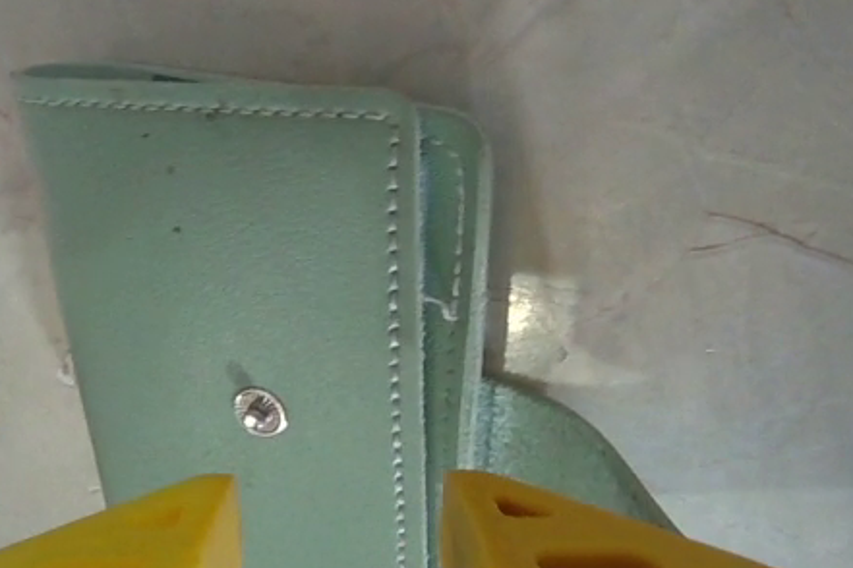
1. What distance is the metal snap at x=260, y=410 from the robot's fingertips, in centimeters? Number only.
3.0
